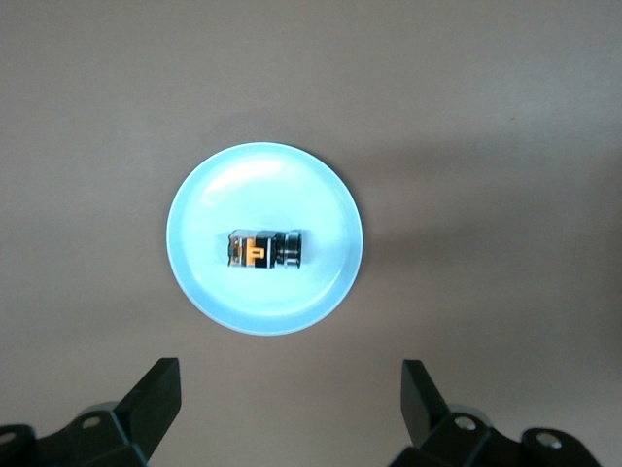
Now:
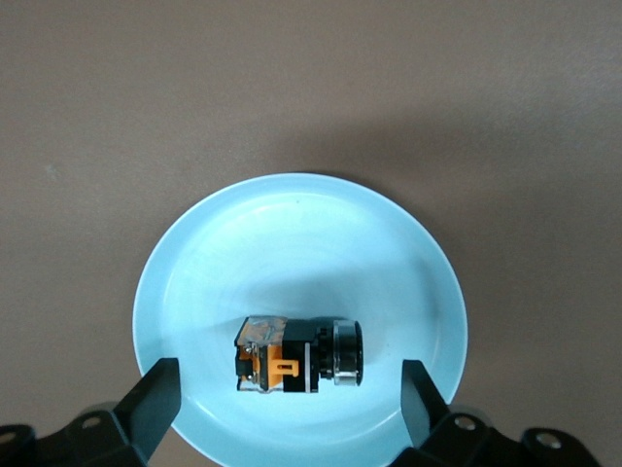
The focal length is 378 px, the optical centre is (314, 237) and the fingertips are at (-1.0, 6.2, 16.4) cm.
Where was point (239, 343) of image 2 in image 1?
[231, 237]
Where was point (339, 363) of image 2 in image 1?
[287, 254]
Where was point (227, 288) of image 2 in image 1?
[225, 211]
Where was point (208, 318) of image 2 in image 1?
[213, 230]
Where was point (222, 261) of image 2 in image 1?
[223, 194]
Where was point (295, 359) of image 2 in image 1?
[262, 247]
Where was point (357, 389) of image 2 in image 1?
[297, 272]
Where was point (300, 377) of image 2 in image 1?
[264, 258]
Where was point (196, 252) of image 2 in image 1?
[208, 188]
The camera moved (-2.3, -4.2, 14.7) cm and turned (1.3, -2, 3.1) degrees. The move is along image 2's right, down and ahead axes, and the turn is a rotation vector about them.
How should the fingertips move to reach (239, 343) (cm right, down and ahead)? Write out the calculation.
In image 1: (231, 237)
Lens distortion: small
Corrected for the turn = (231, 237) rotated by (-1.3, 2, -3.1) degrees = (245, 250)
Disparity in y = 250 − 343 = -93 px
Pixels from centre = 250 − 237 = 13 px
Depth = (focal length × move down − pixels from centre × move ahead) ÷ disparity = (378 × (-4.2) − 13 × 14.7) ÷ (-93) = (-1587.6 − 191.1) ÷ (-93) = -1778.7 ÷ (-93) = 19.1 cm
Right of the camera = (x − centre x) × depth ÷ focal length = (239 − 314) × 19.1 ÷ 378 = -3.8 cm
Down from the camera = (y − centre y) × depth ÷ focal length = (343 − 237) × 19.1 ÷ 378 = 5.4 cm
Offset = (right, down, depth) − fingertips = (-3.8, 5.4, 19.1) − (-1.0, 6.2, 16.4) = (-2.8, -0.8, 2.7) cm
If I closed now, would that point be between the fingertips? no
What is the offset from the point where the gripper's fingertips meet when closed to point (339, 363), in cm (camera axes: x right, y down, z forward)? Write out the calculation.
In image 1: (287, 254)
Lens distortion: small
Corrected for the turn = (287, 254) rotated by (-1.3, 2, -3.1) degrees = (301, 264)
Disparity in y = 264 − 363 = -99 px
Pixels from centre = 264 − 237 = 27 px
Depth = (focal length × move down − pixels from centre × move ahead) ÷ disparity = (378 × (-4.2) − 27 × 14.7) ÷ (-99) = (-1587.6 − 396.9) ÷ (-99) = -1984.5 ÷ (-99) = 20.0 cm
Right of the camera = (x − centre x) × depth ÷ focal length = (339 − 314) × 20.0 ÷ 378 = 1.3 cm
Down from the camera = (y − centre y) × depth ÷ focal length = (363 − 237) × 20.0 ÷ 378 = 6.7 cm
Offset = (right, down, depth) − fingertips = (1.3, 6.7, 20.0) − (-1.0, 6.2, 16.4) = (2.3, 0.5, 3.6) cm
If I closed now, would that point be between the fingertips? no
